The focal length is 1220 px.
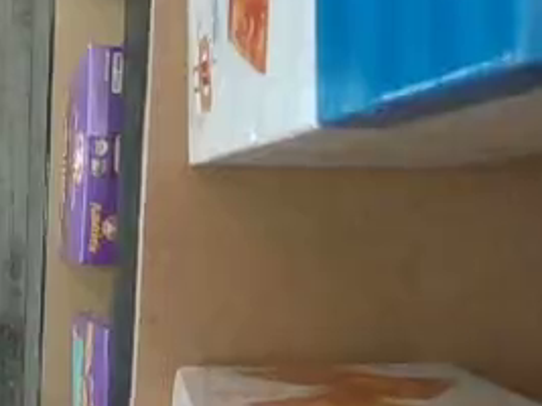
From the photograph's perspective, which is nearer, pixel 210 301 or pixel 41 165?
pixel 210 301

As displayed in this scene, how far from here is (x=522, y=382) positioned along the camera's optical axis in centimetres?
34.7

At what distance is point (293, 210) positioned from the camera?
33.3 cm

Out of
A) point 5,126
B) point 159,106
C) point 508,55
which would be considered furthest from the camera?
point 5,126

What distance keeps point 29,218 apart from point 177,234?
72.9 centimetres

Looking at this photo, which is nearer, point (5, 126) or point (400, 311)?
point (400, 311)

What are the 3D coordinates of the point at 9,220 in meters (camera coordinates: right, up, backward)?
(-0.220, -0.015, -1.029)

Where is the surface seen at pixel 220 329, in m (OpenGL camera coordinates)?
(-0.014, -0.034, -0.329)

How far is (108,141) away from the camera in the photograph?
0.77 m

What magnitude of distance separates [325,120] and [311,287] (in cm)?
14.5

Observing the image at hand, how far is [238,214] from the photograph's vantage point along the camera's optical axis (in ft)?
1.08

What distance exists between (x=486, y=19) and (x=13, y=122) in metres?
0.94

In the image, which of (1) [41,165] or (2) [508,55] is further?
(1) [41,165]

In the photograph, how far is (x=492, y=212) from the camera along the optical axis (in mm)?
345

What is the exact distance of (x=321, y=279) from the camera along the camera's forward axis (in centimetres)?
33.5

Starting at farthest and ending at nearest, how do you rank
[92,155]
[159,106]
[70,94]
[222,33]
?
[70,94] > [92,155] > [159,106] > [222,33]

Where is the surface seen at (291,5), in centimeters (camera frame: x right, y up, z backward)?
(0.3, 3.3, -21.3)

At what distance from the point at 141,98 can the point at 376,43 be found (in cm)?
19.8

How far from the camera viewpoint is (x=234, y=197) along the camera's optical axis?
1.082ft

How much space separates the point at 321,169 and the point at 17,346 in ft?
2.43

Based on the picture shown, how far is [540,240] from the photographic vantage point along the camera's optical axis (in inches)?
13.71

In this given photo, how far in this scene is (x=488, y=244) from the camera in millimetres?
345

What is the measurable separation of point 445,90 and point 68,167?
2.420 ft
